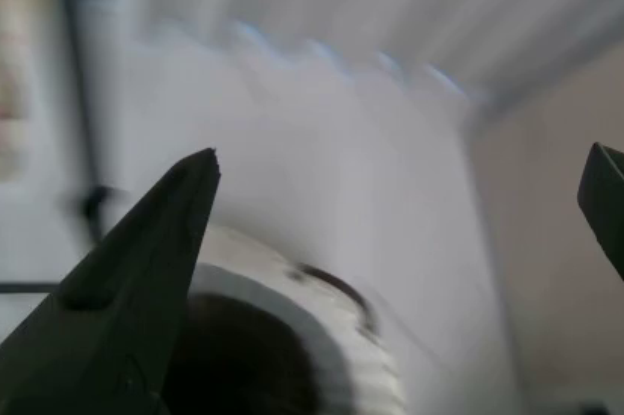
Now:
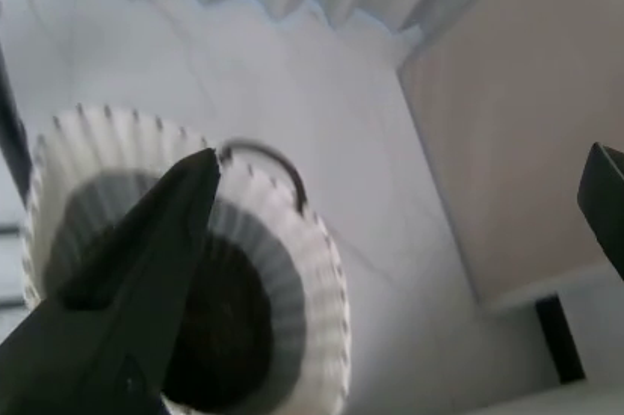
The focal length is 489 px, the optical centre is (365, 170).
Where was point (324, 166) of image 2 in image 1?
[380, 232]
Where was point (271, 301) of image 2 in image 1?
[320, 390]
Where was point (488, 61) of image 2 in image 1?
[561, 146]
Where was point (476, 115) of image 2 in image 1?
[541, 198]
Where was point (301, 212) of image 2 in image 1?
[364, 332]
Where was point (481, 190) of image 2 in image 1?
[537, 276]
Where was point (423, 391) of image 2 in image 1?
out of view
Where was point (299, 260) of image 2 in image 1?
[355, 367]
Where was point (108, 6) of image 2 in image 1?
[190, 56]
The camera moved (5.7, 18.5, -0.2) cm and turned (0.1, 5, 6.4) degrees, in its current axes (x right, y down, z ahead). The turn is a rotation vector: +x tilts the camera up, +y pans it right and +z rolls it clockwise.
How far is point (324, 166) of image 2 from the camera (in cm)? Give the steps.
Match in image 1: (380, 232)
Lens distortion: small
Corrected for the turn = (380, 232) rotated by (-0.1, -5, -6.4) degrees = (344, 233)
Disparity in y = 233 - 166 = 67 px
Pixels from centre = 233 - 170 = 63 px
Depth = (focal length * move down - pixels from centre * move ahead) / disparity = (489 * 18.5 - 63 * (-0.2)) / 67 = (9046.5 - (-12.6)) / 67 = 9059.1 / 67 = 135.2 cm
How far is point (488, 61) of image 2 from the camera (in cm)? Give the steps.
Match in image 1: (561, 146)
Lens distortion: small
Corrected for the turn = (561, 146) rotated by (-0.1, -5, -6.4) degrees = (509, 129)
Disparity in y = 129 - 61 = 68 px
Pixels from centre = 129 - 170 = -41 px
Depth = (focal length * move down - pixels from centre * move ahead) / disparity = (489 * 18.5 - (-41) * (-0.2)) / 68 = (9046.5 - 8.2) / 68 = 9038.3 / 68 = 132.9 cm
